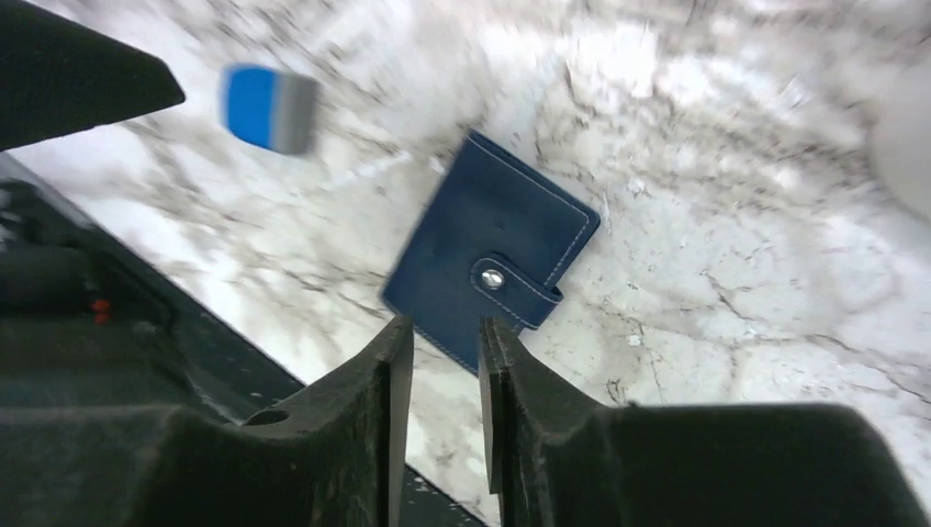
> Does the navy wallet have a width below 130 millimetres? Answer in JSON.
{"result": true}
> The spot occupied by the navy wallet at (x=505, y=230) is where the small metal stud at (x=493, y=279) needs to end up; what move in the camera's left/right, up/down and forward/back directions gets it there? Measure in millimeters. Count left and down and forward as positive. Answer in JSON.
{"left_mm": -6, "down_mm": -23, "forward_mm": -2}
